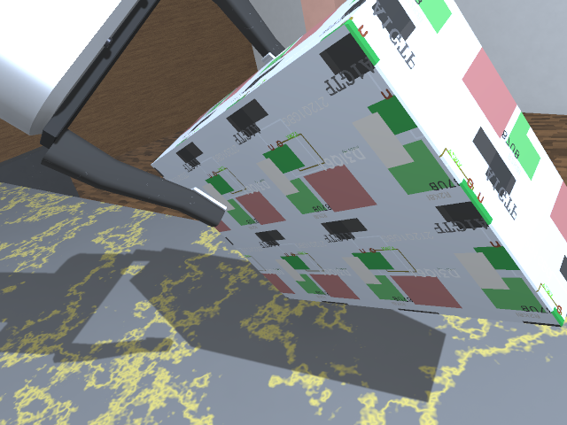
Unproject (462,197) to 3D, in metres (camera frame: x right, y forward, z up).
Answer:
(0.070, 0.167, 0.006)

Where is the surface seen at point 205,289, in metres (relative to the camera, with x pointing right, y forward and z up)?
(-0.083, 0.454, -0.082)

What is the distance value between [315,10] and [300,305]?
2.090m

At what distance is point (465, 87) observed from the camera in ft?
0.561

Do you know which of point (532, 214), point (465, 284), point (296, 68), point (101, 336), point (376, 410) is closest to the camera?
point (296, 68)

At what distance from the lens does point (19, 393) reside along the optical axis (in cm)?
37.6

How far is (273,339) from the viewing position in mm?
367

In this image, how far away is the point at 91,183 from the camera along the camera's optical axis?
197mm

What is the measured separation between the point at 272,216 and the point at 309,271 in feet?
0.187

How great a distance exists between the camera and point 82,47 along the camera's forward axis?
0.180 m

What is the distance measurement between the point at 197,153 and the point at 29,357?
0.302m

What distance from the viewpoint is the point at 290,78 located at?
0.172 m

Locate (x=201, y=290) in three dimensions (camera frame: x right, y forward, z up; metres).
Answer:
(-0.087, 0.454, -0.083)

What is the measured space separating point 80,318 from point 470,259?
412 millimetres

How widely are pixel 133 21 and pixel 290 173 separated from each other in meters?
0.105

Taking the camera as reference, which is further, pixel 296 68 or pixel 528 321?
pixel 528 321

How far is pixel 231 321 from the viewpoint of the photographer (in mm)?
399

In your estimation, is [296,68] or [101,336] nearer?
[296,68]

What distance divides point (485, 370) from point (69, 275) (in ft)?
1.586

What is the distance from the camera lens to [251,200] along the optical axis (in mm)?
275

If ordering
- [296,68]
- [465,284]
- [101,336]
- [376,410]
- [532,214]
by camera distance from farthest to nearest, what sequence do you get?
1. [101,336]
2. [376,410]
3. [465,284]
4. [532,214]
5. [296,68]

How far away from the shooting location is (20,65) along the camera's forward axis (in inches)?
6.61

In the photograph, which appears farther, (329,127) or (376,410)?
(376,410)
